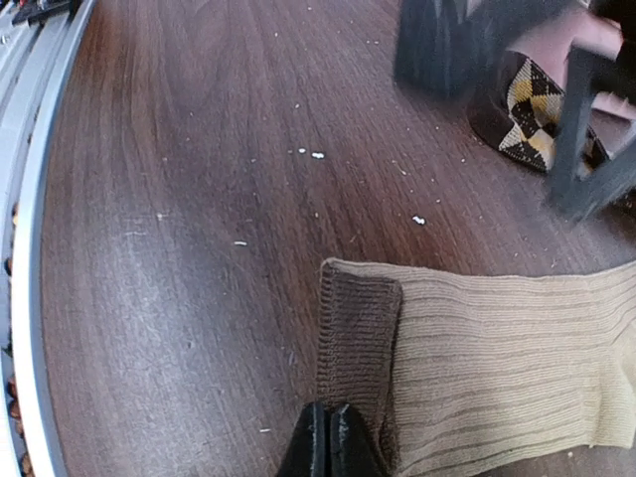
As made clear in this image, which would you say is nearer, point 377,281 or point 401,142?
point 377,281

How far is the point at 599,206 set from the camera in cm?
9.0

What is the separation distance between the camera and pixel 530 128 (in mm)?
172

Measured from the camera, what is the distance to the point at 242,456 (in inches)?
3.44

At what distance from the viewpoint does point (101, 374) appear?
3.55 inches

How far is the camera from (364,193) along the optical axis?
136 mm

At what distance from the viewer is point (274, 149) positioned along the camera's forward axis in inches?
5.52

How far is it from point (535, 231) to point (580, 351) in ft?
0.207

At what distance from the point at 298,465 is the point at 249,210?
0.297 feet

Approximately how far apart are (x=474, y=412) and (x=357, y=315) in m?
0.058

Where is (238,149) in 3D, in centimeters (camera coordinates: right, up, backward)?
(-3.6, 3.7, -13.8)

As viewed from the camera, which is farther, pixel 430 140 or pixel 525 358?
pixel 430 140

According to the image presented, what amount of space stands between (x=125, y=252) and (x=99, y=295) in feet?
0.062

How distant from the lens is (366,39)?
0.634 ft

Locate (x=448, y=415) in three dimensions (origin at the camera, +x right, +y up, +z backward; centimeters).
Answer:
(4.4, -6.2, -10.0)

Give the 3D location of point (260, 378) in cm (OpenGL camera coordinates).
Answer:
(-2.0, -4.5, -10.0)

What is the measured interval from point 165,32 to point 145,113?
8.2 cm

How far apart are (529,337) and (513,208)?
0.063 meters

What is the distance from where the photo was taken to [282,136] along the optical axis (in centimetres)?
14.4

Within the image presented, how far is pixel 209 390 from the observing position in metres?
0.095

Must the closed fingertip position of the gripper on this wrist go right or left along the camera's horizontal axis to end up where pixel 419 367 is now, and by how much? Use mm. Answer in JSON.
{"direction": "right", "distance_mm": 31}

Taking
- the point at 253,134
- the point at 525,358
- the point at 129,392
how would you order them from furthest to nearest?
the point at 253,134
the point at 525,358
the point at 129,392

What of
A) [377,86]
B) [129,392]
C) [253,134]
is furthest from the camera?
[377,86]

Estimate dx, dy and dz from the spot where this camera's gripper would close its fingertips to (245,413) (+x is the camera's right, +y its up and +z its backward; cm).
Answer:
(-2.6, -0.1, -0.2)

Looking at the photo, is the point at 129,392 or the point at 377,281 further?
the point at 377,281

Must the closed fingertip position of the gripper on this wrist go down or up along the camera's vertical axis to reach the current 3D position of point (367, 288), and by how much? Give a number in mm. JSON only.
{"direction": "up", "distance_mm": 36}

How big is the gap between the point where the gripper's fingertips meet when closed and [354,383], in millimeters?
14
